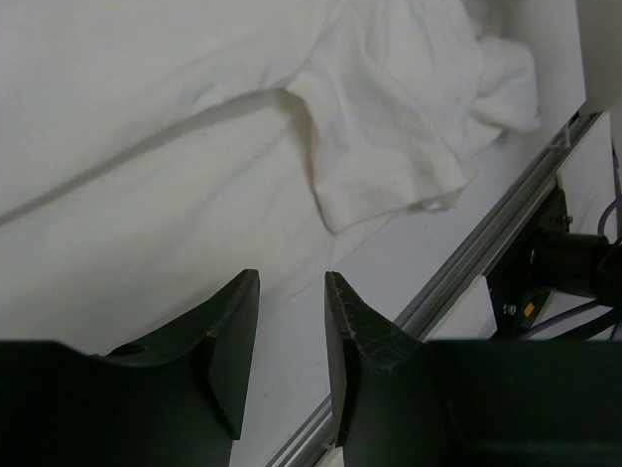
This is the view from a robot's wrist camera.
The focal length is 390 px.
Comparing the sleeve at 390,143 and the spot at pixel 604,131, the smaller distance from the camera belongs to the sleeve at 390,143.
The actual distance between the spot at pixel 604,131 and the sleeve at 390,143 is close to 47.5 cm.
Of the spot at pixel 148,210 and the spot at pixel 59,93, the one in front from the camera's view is the spot at pixel 59,93.
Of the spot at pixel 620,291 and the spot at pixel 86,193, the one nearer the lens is the spot at pixel 86,193.
